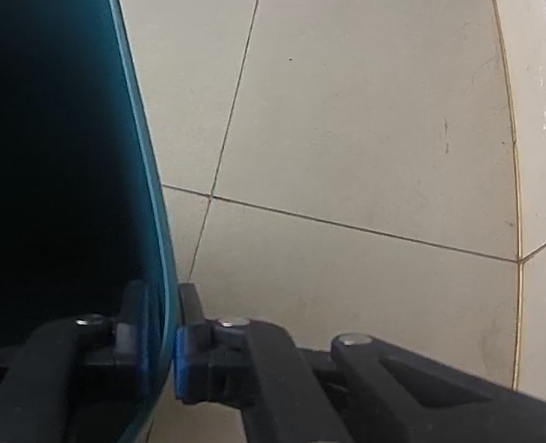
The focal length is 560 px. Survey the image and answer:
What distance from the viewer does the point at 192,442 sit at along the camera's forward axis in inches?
13.34

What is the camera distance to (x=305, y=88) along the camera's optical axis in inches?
18.51

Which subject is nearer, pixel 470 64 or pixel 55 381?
pixel 55 381

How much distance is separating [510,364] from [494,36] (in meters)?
0.33

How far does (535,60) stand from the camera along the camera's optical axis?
45.8 centimetres

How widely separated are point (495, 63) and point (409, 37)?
0.09m

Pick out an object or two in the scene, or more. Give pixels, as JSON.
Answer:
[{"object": "bin", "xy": [129, 72]}]

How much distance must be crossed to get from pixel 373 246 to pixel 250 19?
23.3 centimetres

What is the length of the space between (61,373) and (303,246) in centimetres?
33.8

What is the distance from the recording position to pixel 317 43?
49.5 cm

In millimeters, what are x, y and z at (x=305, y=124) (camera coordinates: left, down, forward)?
(-26, -77, 455)

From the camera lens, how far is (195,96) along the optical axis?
1.486 feet

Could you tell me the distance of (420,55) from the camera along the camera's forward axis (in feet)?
1.67

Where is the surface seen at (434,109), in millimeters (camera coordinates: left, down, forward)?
(-143, -94, 483)

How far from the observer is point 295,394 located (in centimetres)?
7.5

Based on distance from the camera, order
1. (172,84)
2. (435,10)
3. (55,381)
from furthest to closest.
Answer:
(435,10) → (172,84) → (55,381)

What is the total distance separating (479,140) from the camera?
0.47 metres

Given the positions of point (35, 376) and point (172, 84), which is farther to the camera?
point (172, 84)
